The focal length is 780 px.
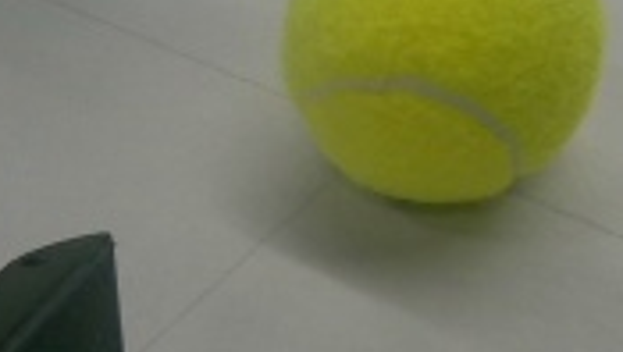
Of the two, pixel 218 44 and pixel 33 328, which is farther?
pixel 218 44

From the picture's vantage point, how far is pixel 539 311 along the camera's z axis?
0.15 metres

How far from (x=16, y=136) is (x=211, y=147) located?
55 millimetres

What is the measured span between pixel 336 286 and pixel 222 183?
45 millimetres

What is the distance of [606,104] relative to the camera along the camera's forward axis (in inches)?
7.88

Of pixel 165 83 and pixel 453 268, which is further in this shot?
pixel 165 83

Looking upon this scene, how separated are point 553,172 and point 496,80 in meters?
0.05

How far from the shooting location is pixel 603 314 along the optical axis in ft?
0.49

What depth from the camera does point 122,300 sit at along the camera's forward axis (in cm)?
16.6

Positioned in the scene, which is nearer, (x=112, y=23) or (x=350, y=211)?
(x=350, y=211)

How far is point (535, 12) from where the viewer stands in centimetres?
13.8

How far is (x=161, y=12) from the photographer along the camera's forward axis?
257 millimetres

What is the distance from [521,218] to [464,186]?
0.02 metres

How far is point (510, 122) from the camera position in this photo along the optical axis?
0.14m

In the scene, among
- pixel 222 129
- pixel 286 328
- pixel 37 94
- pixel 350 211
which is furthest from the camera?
pixel 37 94

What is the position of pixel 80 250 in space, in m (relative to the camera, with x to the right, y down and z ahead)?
(-0.027, 0.009, 0.093)

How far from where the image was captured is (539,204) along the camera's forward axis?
0.576 feet

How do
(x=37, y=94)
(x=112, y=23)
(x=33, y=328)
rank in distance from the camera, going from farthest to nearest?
(x=112, y=23)
(x=37, y=94)
(x=33, y=328)

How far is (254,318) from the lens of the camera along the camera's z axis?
0.16 meters

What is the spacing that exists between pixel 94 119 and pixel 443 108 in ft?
0.37

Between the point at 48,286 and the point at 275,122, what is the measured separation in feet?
0.43

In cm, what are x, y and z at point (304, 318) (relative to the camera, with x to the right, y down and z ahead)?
(-0.1, 2.9, 15.8)

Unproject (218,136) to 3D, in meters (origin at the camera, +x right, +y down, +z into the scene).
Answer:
(-0.024, -0.010, 0.206)
